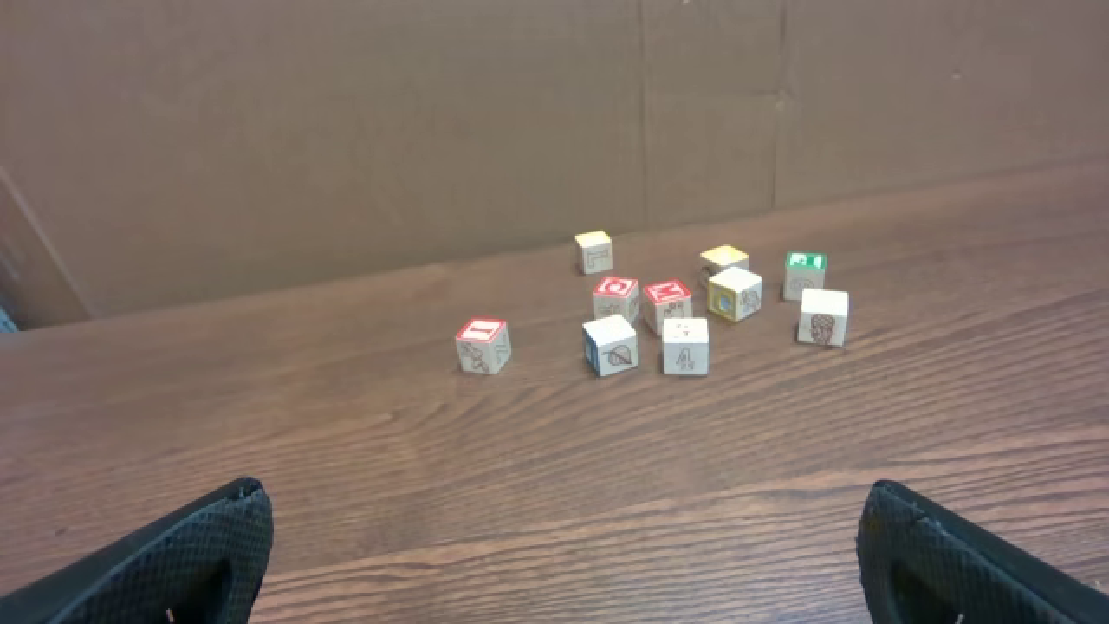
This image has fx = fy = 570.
> The pale yellowish block at pixel (725, 262): which way does the red-faced block at pixel (482, 344) have to move to get there, right or left?
Right
> How should the green-faced block at pixel (803, 274) be displaced, using the camera's left/right, up/down and forward/back directions, so that it sits where the red-faced block at pixel (482, 344) is? Use centimetres.
25.1 cm left, 5.3 cm down and 3.9 cm back
> Does the red-faced block at pixel (482, 344) come in narrower than 9 cm?
Yes
